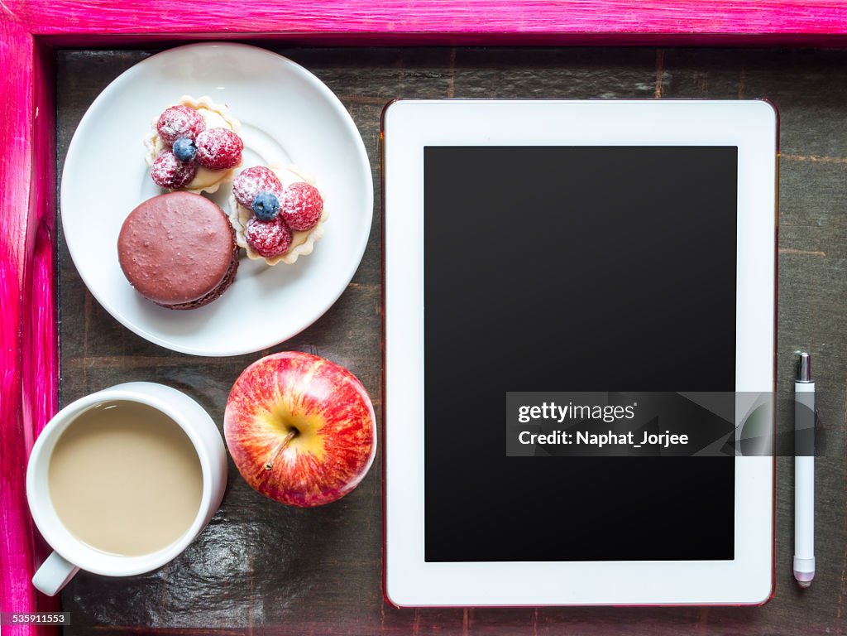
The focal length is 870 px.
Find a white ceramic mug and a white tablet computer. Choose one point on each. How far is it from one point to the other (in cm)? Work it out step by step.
White ceramic mug: at (77, 549), depth ≈ 39.8 cm
White tablet computer: at (576, 317), depth ≈ 41.5 cm
Offset in the image plane ≈ 25.5 cm
Depth offset = 41.5 - 39.8 = 1.7 cm
Total distance = √(offset in the image plane² + depth offset²) = √(25.5² + 1.7²) = 25.6 cm
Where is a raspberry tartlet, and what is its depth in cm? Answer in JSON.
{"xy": [276, 214], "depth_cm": 39.7}
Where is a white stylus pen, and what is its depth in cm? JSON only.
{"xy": [804, 473], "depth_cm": 42.8}
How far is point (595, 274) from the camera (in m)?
0.415
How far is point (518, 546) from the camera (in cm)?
41.8
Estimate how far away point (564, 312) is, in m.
0.415
